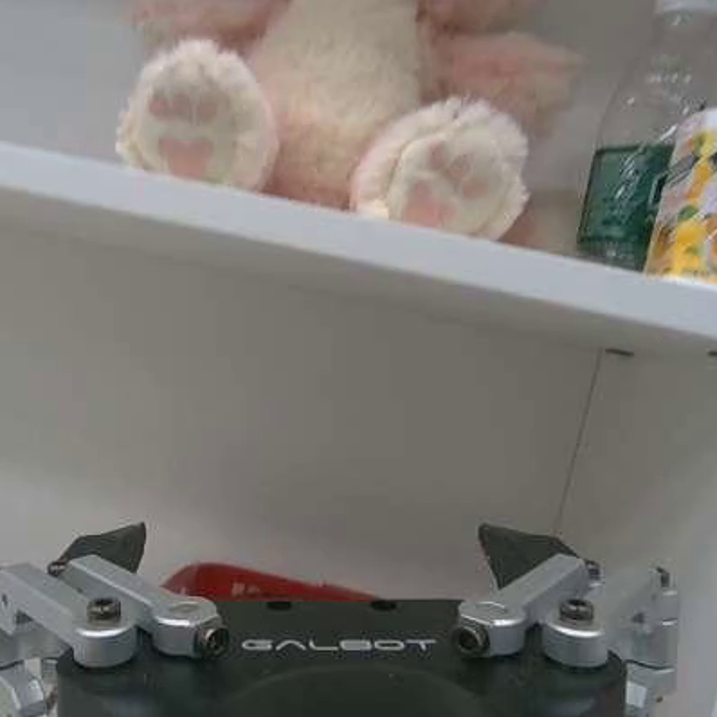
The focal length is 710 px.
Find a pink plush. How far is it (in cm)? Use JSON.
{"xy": [370, 83], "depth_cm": 36.7}
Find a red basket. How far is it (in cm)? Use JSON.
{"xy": [202, 579], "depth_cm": 50.0}
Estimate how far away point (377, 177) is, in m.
0.30
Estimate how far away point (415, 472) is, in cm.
51.6
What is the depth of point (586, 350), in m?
0.50
